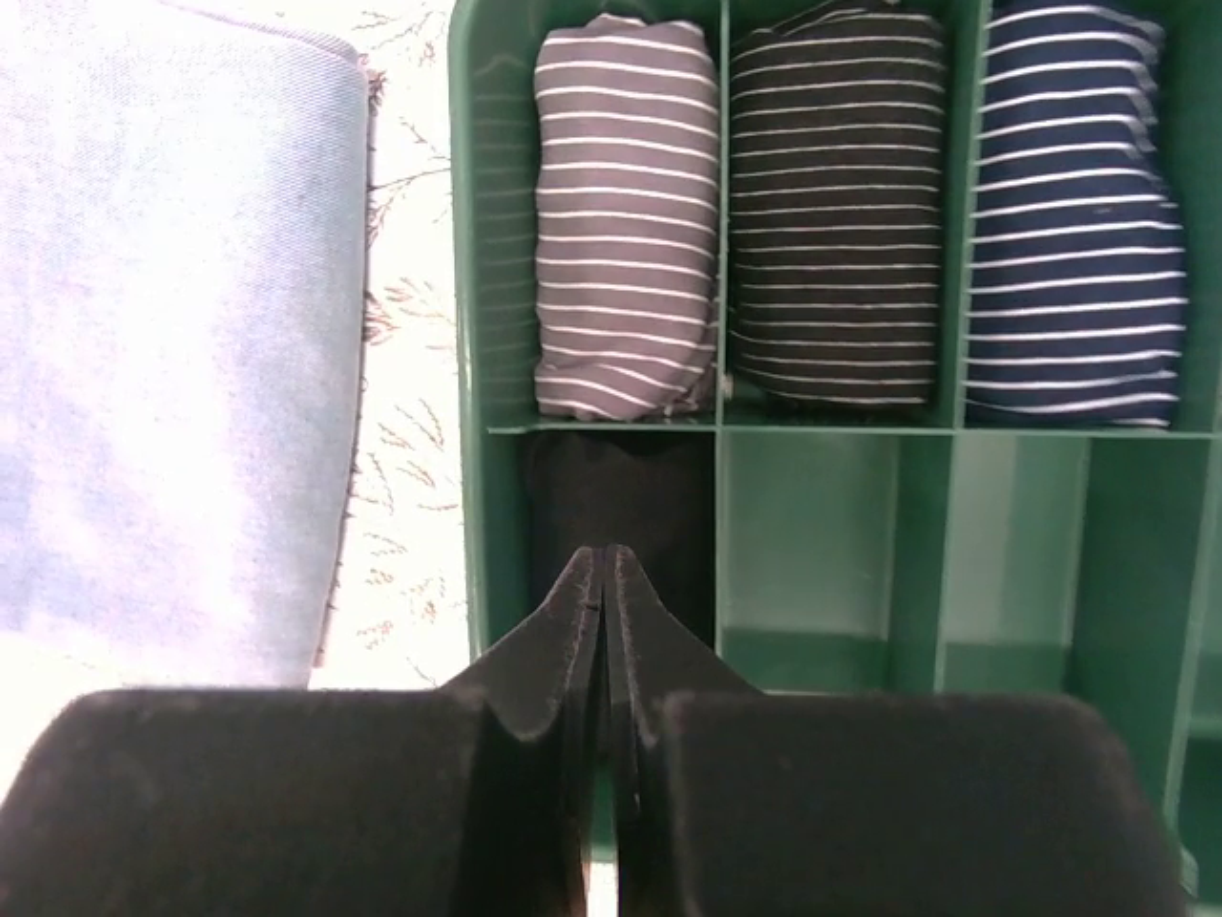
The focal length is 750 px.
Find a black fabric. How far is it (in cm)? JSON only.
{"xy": [837, 90], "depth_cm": 18.8}
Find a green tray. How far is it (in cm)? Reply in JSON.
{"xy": [930, 554], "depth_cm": 20.6}
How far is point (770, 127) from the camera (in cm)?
19.3
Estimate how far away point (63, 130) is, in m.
0.255
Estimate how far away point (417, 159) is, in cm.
26.4
